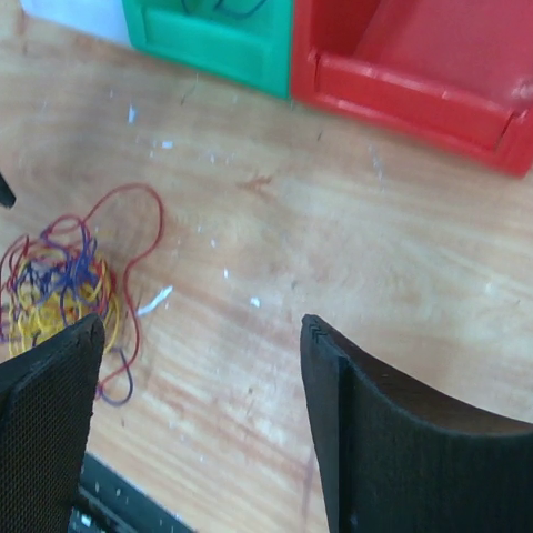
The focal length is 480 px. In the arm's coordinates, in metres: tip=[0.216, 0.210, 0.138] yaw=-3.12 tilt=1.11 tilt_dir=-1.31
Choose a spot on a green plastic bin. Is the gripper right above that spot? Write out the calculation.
Green plastic bin: pixel (221, 36)
Spot straight below the gripper: (313, 339)
Gap right in the image: about -0.031 m
Gap up in the image: about 0.164 m
Image right, in the arm's axes = (cos(yaw), sin(yaw)) = (cos(-3.12), sin(-3.12)) = (-1.000, -0.022)
Image up, in the arm's axes = (-sin(yaw), cos(yaw)) = (0.022, -1.000)
Move = gap right * image right + gap up * image up = -0.031 * (-1.000, -0.022) + 0.164 * (0.022, -1.000) = (0.035, -0.163) m
New position = tip + move = (0.216, 0.210) + (0.035, -0.163) = (0.251, 0.047) m
Length of the move = sqrt(0.035^2 + (-0.163)^2) = 0.167 m
Lined up (within 0.02 m)? 0.167 >= 0.02, so no
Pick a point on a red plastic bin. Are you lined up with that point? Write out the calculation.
Red plastic bin: pixel (456, 71)
Spot straight below the gripper: (313, 339)
Gap right in the image: about 0.083 m
Gap up in the image: about 0.135 m
Image right, in the arm's axes = (cos(yaw), sin(yaw)) = (cos(-3.12), sin(-3.12)) = (-1.000, -0.022)
Image up, in the arm's axes = (-sin(yaw), cos(yaw)) = (0.022, -1.000)
Move = gap right * image right + gap up * image up = 0.083 * (-1.000, -0.022) + 0.135 * (0.022, -1.000) = (-0.080, -0.137) m
New position = tip + move = (0.216, 0.210) + (-0.080, -0.137) = (0.136, 0.073) m
Length of the move = sqrt((-0.080)^2 + (-0.137)^2) = 0.159 m
Lined up (within 0.02 m)? 0.159 >= 0.02, so no
